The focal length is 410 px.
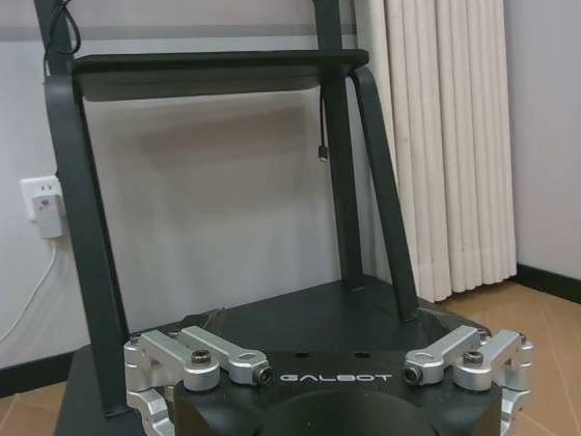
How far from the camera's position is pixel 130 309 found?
900 mm

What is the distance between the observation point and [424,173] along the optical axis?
94.3 centimetres

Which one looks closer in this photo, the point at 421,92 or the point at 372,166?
the point at 372,166

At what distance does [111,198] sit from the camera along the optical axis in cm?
86.2

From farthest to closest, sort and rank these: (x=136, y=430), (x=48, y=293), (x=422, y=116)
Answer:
(x=422, y=116), (x=48, y=293), (x=136, y=430)

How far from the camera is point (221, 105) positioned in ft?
2.996

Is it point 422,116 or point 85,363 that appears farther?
point 422,116

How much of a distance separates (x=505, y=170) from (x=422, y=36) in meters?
0.405

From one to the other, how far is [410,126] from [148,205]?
0.608 metres

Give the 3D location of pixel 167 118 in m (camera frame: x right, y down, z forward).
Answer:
(-0.263, -0.212, 0.878)

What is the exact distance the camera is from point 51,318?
0.850 metres

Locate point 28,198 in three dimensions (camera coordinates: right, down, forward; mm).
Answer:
(-515, -38, 807)

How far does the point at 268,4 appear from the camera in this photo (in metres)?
0.918

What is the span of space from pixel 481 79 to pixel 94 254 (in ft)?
3.019

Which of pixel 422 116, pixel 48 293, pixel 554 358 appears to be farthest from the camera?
pixel 422 116

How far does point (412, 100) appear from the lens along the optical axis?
91.1 cm

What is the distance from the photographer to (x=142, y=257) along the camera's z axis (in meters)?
0.898

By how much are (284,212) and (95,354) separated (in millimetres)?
535

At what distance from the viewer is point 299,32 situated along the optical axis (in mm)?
951

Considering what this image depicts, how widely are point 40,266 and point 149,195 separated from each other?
256 millimetres

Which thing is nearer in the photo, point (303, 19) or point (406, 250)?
point (406, 250)

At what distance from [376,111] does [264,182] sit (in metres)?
0.324

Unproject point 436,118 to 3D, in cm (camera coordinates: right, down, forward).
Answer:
(34.1, -23.2, 94.2)
